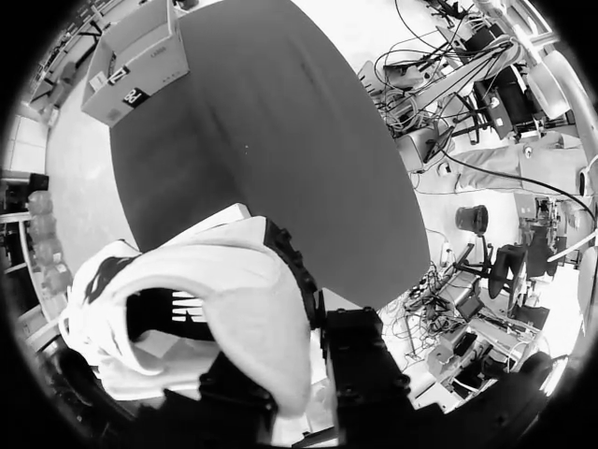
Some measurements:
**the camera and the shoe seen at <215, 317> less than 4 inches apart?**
Yes

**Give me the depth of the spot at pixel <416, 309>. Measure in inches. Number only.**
53.2

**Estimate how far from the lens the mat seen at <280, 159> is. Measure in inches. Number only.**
16.0

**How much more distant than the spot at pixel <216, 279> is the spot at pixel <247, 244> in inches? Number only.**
1.3

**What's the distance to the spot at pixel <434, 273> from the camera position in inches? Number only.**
56.1

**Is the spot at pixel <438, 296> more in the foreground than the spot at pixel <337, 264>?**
No

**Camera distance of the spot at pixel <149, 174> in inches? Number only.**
13.9

